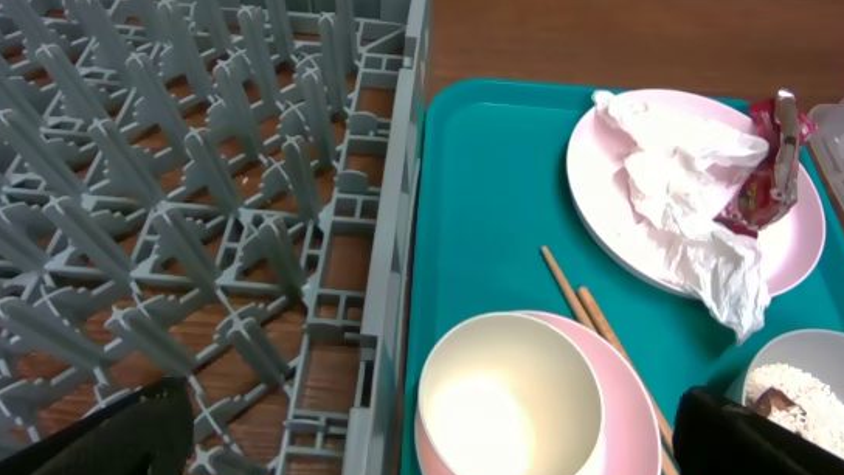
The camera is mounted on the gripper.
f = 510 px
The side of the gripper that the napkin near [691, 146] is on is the right.
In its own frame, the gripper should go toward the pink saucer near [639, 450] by 3.9 inches to the right and 5.1 inches down.
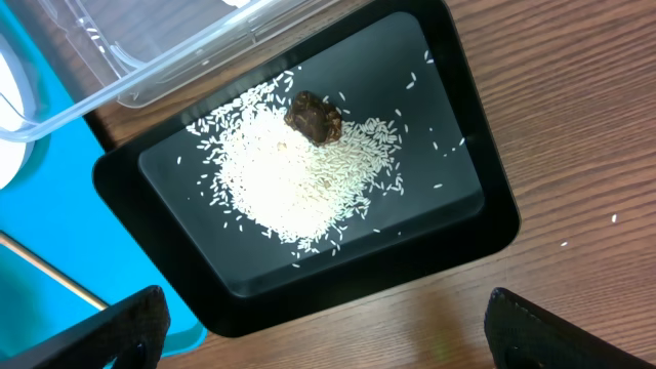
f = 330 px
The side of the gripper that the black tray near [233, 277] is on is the left.
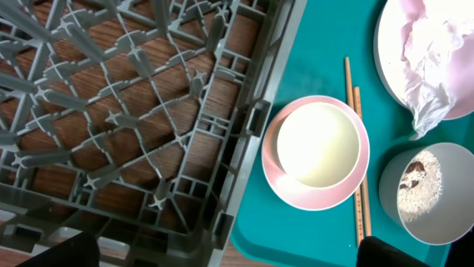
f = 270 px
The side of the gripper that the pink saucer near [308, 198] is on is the right.
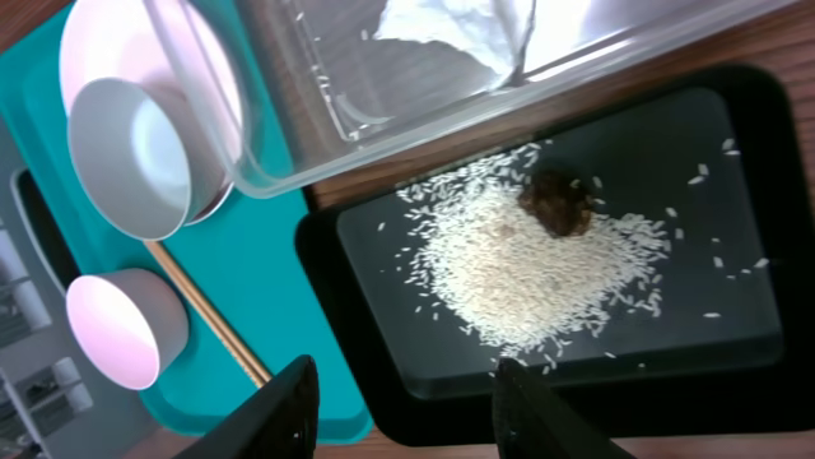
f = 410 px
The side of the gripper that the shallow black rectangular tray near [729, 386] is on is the right.
